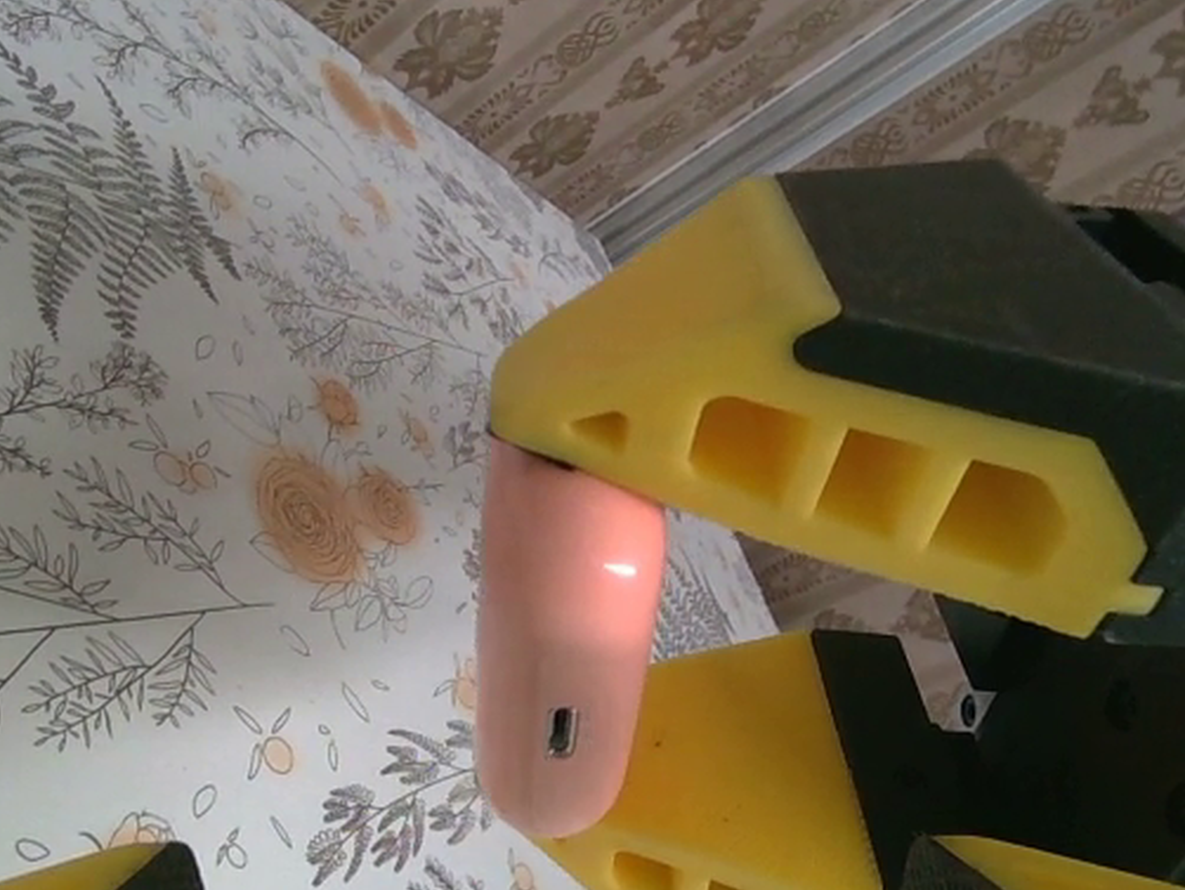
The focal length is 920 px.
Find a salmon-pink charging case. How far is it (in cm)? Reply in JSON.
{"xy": [572, 546], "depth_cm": 9.8}
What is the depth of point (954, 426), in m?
0.078
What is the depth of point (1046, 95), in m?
0.667
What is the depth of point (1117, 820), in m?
0.111
